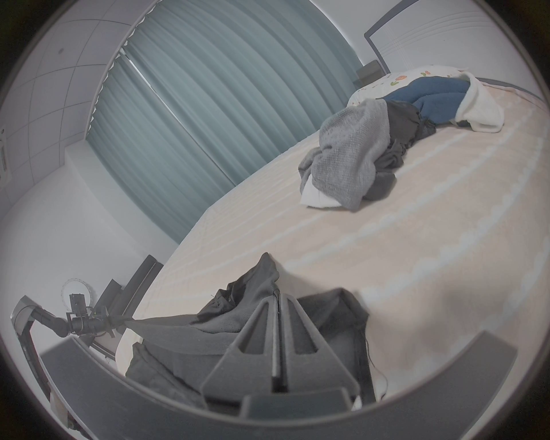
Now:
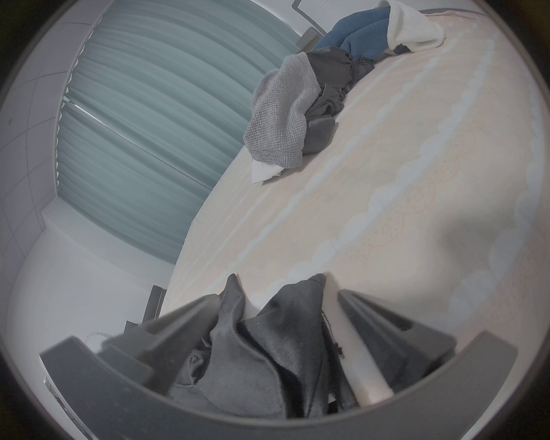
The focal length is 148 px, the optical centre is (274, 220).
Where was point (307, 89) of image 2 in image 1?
[381, 140]
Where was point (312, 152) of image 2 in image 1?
[368, 198]
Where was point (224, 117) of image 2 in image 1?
[270, 121]
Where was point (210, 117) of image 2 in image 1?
[257, 116]
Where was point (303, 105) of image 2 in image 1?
[375, 155]
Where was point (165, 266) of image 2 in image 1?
[168, 242]
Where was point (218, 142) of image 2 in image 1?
[257, 143]
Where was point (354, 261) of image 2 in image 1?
[393, 309]
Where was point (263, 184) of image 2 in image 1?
[308, 207]
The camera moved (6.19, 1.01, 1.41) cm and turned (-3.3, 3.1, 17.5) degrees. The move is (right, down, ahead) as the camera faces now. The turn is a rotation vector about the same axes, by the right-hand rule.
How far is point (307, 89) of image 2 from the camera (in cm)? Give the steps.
Match in image 1: (381, 140)
Lens distortion: too large to triangulate
Depth ~ 16.6 cm
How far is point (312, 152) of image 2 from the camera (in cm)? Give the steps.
Match in image 1: (368, 198)
Lens distortion: too large to triangulate
Depth ~ 18.5 cm
